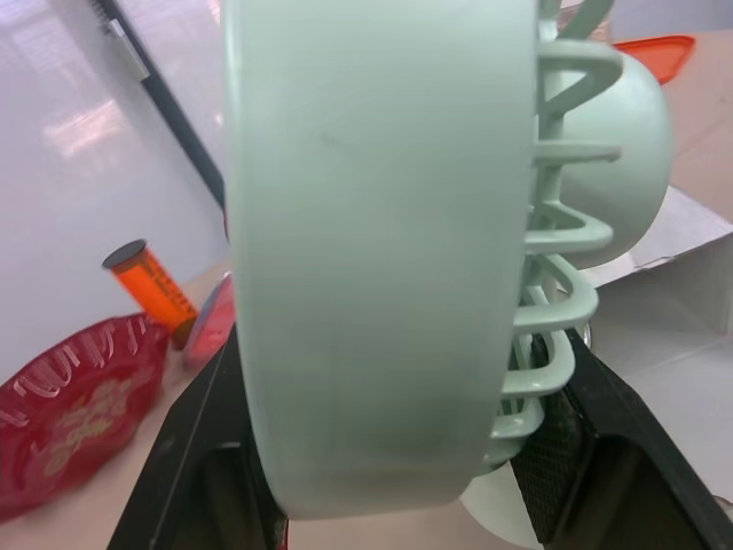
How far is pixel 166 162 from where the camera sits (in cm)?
71.5

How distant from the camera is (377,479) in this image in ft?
0.202

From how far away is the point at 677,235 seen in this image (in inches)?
9.42

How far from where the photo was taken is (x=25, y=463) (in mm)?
426

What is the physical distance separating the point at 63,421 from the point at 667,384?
21.17 inches

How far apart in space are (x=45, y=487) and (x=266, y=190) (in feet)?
1.348

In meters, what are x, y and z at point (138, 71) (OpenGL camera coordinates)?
(-0.337, 0.296, -0.651)

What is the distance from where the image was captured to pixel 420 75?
0.179 feet

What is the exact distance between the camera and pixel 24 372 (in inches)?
18.91

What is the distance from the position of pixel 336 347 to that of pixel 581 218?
4.0cm

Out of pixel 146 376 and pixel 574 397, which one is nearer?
pixel 574 397

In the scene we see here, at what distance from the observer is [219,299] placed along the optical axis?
18.98 inches

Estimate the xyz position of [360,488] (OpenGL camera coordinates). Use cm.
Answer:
(-0.1, -3.0, -6.2)

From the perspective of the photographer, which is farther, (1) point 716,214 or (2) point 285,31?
(1) point 716,214

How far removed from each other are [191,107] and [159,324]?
0.408 metres

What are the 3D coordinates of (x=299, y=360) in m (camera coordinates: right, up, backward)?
(-0.009, -0.011, -0.058)

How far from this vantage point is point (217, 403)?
0.064 meters

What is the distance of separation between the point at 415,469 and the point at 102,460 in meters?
0.410

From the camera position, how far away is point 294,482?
6.0cm

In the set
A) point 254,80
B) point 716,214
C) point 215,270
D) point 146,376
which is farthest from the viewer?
point 215,270

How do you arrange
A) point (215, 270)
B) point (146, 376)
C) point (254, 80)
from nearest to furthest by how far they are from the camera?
point (254, 80), point (146, 376), point (215, 270)

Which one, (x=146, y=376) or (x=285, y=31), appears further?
(x=146, y=376)

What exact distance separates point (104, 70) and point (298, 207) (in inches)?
29.76
